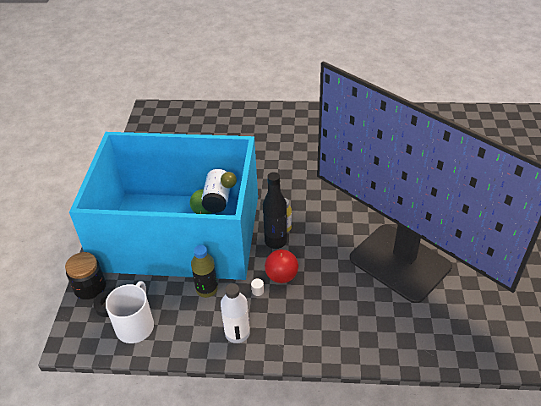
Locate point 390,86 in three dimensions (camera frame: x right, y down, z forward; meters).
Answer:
(0.646, -0.623, 3.225)

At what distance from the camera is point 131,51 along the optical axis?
3.561m

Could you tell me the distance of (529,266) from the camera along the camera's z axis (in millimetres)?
1520

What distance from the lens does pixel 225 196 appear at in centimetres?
157.0

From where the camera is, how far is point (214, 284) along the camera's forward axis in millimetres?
1463

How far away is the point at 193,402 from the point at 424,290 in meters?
0.926

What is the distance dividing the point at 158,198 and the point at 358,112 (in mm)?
673

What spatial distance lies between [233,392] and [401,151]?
1.091 meters

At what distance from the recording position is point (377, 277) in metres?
1.497

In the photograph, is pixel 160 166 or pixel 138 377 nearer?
pixel 160 166

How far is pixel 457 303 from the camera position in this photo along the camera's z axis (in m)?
1.446

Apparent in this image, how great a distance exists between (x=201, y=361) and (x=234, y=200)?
20.30 inches

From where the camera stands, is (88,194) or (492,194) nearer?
(492,194)

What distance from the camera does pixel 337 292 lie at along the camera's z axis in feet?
4.854

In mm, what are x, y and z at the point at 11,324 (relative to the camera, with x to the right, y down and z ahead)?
(-956, 447, 2218)

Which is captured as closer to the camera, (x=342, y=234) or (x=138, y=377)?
(x=342, y=234)

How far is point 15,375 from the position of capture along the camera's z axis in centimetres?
207.0
